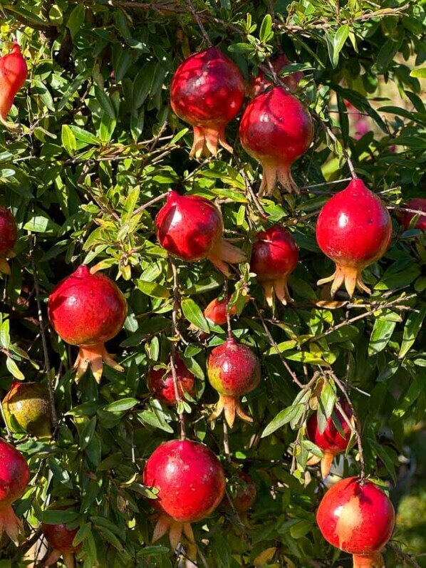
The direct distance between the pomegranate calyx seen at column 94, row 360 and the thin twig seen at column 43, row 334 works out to 79 millimetres.
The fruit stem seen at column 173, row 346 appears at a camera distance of 1167 millimetres.
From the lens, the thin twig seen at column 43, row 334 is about 1211 millimetres away.
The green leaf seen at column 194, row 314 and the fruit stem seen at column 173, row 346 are 35 millimetres apart.
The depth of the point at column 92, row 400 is 1222 millimetres.
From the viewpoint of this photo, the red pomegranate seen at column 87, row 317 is 1104 millimetres away.
